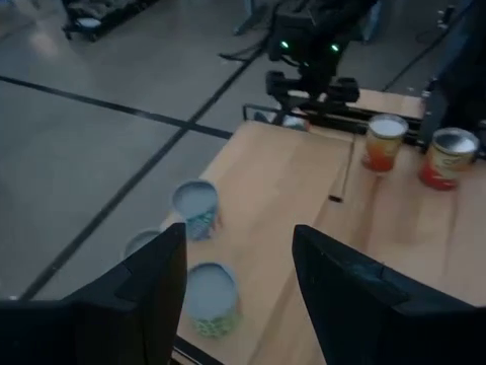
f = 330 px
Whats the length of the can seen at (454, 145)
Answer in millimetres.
114 millimetres.
